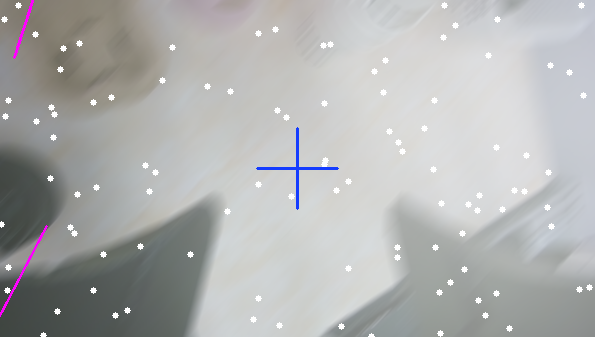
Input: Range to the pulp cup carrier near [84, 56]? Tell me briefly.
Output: Looks like 282 mm.
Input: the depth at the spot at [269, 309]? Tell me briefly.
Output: About 400 mm from the camera.
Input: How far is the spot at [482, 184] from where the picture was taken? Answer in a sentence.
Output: I'd estimate 580 mm.
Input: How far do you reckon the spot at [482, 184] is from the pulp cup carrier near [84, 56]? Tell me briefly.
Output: 641 mm or so.
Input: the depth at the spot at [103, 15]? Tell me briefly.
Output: Somewhere near 284 mm.
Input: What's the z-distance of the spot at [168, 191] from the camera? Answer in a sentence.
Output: It's about 345 mm away.
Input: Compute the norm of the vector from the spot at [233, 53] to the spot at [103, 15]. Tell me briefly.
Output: About 137 mm, straight-line.
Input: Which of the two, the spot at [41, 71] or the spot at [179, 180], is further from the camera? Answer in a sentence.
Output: The spot at [179, 180] is the farther one.
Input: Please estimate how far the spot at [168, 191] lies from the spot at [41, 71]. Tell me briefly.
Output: Estimated: 158 mm.
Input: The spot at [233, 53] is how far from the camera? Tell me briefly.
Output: 374 mm.
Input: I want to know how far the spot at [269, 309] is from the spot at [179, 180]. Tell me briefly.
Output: Around 206 mm, point to point.
